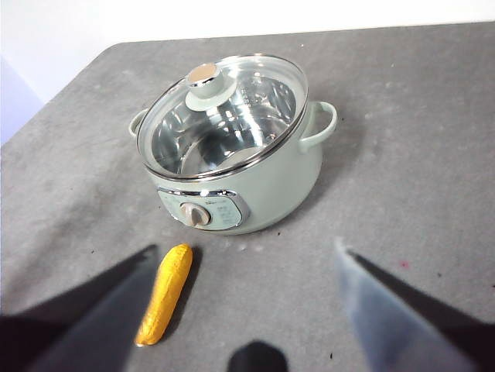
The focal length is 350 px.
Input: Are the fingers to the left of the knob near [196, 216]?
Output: No
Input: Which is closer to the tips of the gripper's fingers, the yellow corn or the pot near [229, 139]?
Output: The yellow corn
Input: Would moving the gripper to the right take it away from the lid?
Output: Yes
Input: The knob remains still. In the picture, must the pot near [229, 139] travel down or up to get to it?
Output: Down
